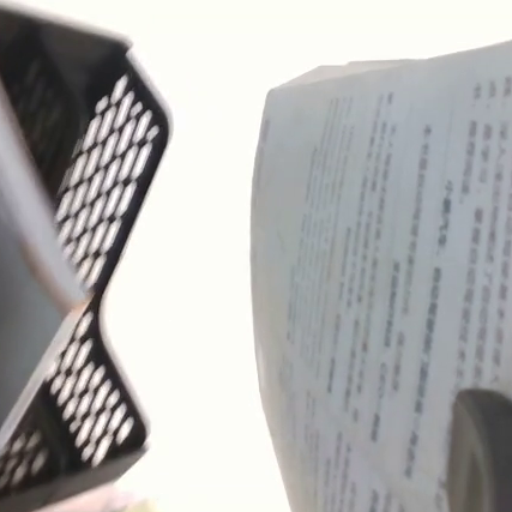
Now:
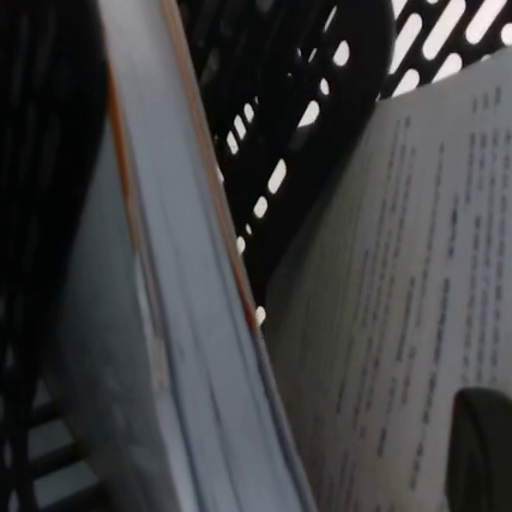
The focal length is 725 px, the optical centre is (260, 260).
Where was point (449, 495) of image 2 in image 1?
on the gripper
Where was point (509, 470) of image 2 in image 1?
on the gripper
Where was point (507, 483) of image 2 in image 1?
on the gripper
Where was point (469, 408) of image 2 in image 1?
on the gripper
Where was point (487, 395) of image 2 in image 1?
on the gripper
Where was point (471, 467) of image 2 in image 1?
on the gripper
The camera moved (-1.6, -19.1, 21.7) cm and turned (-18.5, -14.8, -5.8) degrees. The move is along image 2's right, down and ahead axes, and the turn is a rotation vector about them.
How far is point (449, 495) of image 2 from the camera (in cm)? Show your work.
Same point in image 1: it moves with the camera, so can't triangulate
Estimated depth ~ 11.4 cm
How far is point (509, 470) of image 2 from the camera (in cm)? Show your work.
Same point in image 1: it moves with the camera, so can't triangulate
Estimated depth ~ 8.5 cm
